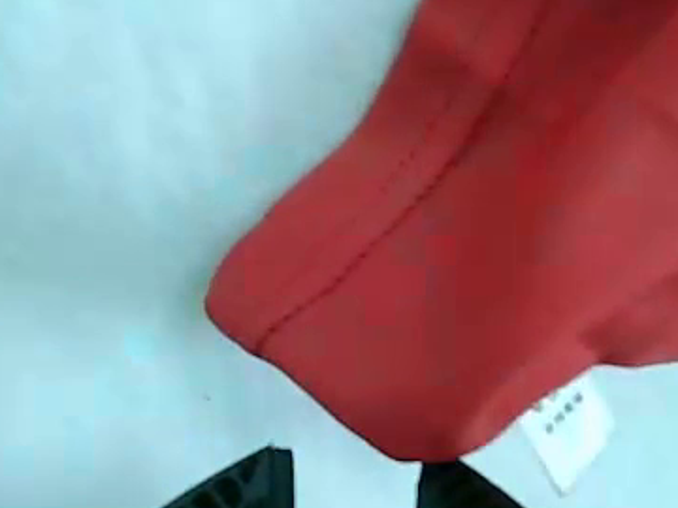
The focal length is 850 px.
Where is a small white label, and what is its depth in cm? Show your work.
Position in the image: (571, 433)
Edge pixels: (537, 455), (611, 413)
Size in the image = √((611 - 537)² + (455 - 413)²) = 85 px
True size ≈ 1.7 cm
Distance from the camera = focal length · true size / size in the image = 850 · 1.7 / 85 = 17.0 cm
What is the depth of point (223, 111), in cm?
14.6
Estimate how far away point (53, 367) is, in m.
0.17
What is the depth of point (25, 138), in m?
0.15
